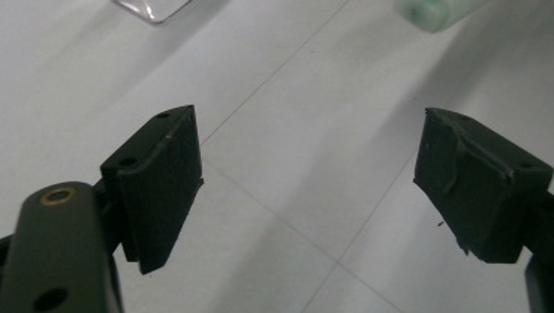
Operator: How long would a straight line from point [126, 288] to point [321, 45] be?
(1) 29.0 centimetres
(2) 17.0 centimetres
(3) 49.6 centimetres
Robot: 2
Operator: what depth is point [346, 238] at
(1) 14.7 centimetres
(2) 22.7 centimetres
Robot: 1
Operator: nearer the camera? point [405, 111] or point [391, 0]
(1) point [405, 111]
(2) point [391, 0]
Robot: 1
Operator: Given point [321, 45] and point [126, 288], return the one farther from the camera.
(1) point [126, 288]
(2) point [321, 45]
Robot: 2
